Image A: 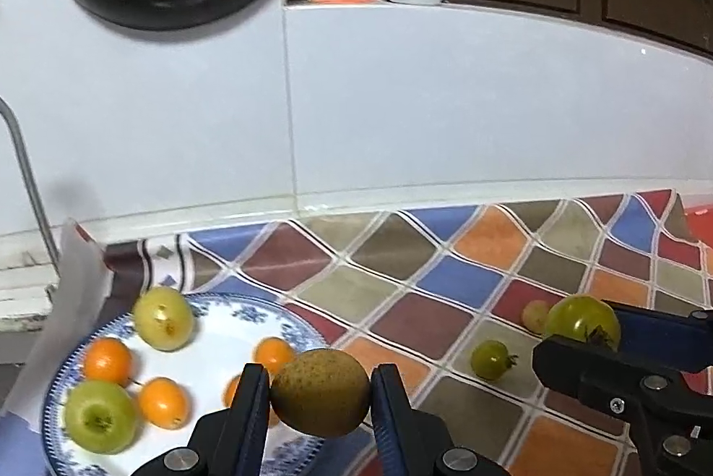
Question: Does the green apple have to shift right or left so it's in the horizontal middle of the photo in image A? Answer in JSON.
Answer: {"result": "right"}

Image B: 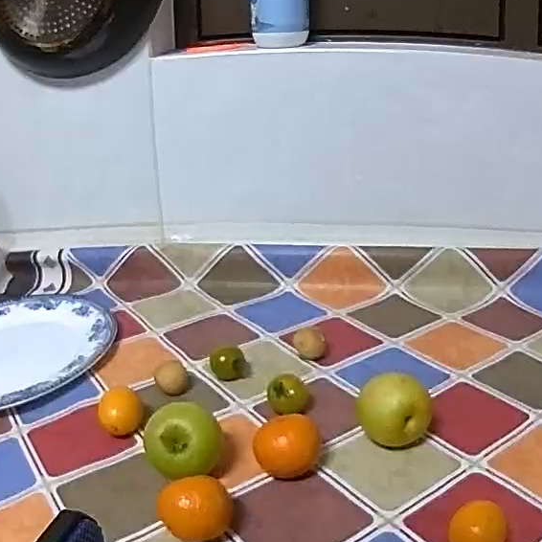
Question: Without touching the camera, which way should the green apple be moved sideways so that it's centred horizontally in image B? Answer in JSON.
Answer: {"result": "left"}

